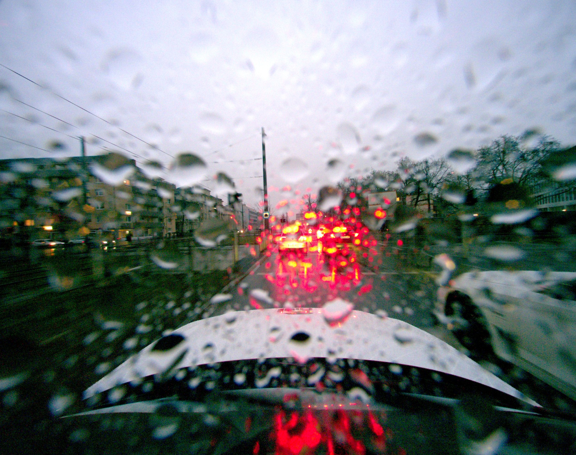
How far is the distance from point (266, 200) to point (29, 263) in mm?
20372

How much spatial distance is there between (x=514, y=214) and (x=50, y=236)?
7974cm

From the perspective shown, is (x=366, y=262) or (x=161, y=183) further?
(x=161, y=183)

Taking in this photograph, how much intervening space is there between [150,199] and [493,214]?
68.5 metres

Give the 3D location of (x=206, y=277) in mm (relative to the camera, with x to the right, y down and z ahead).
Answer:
(-2538, 1493, 6405)

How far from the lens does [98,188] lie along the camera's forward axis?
44.6 metres

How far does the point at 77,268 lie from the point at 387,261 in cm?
1339

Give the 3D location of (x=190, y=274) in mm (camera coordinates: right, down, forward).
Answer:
(-3227, 1502, 6867)

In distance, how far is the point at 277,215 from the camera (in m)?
18.2

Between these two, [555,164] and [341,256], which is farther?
[555,164]

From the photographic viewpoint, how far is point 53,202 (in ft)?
147

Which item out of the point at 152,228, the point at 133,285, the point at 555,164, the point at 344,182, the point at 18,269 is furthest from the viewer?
the point at 344,182

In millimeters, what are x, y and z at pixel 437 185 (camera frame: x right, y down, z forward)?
(20089, -5498, 29755)

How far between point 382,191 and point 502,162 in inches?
975

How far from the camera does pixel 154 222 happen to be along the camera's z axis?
55957 millimetres

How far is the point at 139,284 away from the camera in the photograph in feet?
19.0

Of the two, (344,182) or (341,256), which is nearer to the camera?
(341,256)

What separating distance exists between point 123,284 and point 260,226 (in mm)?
12360

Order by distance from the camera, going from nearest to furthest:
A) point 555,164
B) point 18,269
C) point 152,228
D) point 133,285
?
1. point 133,285
2. point 18,269
3. point 555,164
4. point 152,228

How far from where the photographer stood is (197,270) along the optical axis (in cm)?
718

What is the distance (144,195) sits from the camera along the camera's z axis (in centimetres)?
5352

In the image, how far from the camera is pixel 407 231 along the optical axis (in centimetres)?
3192

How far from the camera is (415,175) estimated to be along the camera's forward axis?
2958cm
